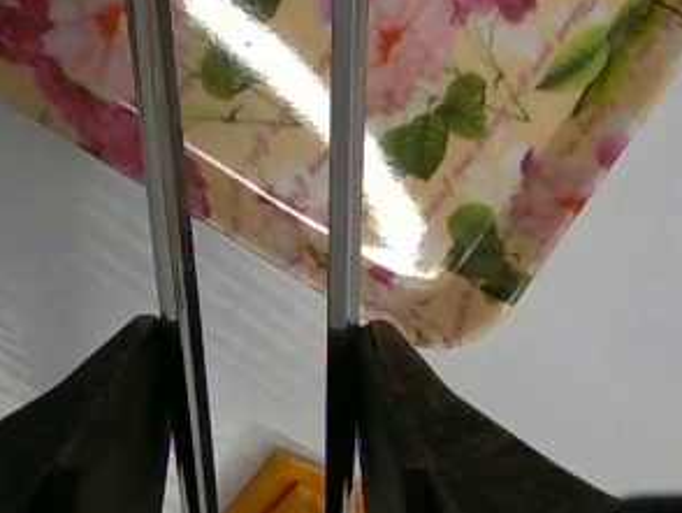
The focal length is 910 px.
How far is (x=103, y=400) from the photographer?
102 mm

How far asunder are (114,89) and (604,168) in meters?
0.128

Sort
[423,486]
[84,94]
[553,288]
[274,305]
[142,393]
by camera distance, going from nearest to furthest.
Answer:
[423,486]
[142,393]
[84,94]
[274,305]
[553,288]

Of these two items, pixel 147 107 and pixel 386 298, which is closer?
pixel 147 107

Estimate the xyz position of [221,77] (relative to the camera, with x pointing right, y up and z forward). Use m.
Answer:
(-0.026, 0.039, 0.197)

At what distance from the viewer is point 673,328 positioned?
0.299m

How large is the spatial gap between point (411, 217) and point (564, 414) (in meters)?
0.098

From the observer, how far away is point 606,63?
0.244m

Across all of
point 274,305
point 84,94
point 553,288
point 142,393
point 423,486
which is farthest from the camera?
point 553,288

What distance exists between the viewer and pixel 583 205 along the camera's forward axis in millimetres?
241

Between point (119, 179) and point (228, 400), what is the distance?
0.067 metres

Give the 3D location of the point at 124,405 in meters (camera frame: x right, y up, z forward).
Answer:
(-0.026, -0.018, 0.107)

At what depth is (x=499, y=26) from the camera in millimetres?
223

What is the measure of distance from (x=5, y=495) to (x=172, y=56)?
131 millimetres

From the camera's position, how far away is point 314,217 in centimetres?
22.0

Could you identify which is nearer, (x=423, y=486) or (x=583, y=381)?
(x=423, y=486)

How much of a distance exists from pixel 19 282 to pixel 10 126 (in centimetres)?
3.5

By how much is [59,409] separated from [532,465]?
0.051m

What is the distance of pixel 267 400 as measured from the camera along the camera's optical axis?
23.8cm

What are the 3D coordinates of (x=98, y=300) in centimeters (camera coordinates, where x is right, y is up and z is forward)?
(-5.6, -1.0, 20.7)

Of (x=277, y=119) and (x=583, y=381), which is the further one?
(x=583, y=381)

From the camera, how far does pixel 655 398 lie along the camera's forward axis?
0.308 meters

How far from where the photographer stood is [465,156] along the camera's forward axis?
23.4 cm
